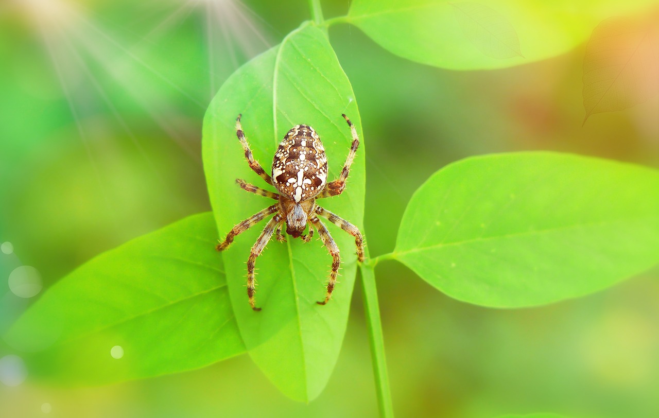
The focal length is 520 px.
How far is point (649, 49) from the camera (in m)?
0.085
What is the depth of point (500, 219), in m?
0.069
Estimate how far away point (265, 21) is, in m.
0.080
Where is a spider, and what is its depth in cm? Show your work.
Pixel: (296, 197)
Opposite edges: (259, 310), (308, 125)
Apparent size = sqrt((308 - 259)^2 + (310 - 125)^2) = 191 px
True size: about 2.6 cm
Distance = focal length * true size / apparent size = 520 * 2.6 / 191 = 7.1 cm
